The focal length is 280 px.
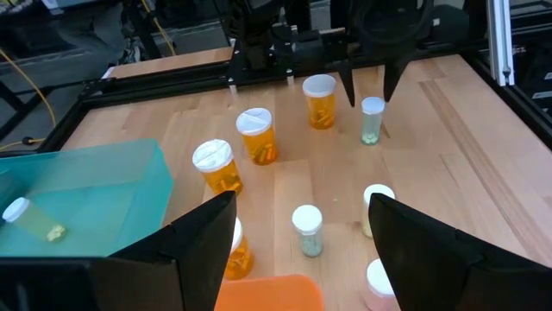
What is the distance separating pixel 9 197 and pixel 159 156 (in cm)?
23.8

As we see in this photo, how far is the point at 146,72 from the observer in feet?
2.017

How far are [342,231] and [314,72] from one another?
1.025ft

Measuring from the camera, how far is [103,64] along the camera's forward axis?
9.089 ft

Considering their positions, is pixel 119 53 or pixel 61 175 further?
pixel 119 53

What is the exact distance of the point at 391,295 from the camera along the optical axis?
20.8 cm

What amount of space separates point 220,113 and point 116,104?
23.8cm

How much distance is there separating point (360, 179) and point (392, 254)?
0.265 meters

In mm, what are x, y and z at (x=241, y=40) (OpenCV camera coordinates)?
(-60, -194, 458)

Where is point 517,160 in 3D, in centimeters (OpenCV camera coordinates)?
(28.2, 0.2, 32.5)

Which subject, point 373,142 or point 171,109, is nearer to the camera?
point 373,142

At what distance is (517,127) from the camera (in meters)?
0.358

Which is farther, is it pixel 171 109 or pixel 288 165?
pixel 171 109

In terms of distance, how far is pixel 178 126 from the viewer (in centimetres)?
47.6

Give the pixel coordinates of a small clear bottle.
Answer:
[372,117]

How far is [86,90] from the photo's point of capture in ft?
1.894

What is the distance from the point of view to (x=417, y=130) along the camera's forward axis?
0.382m

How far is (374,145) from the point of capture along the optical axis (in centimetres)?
37.6

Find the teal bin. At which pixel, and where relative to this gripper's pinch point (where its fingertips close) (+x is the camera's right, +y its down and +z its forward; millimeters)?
(86, 199), offset (-285, 39, 287)
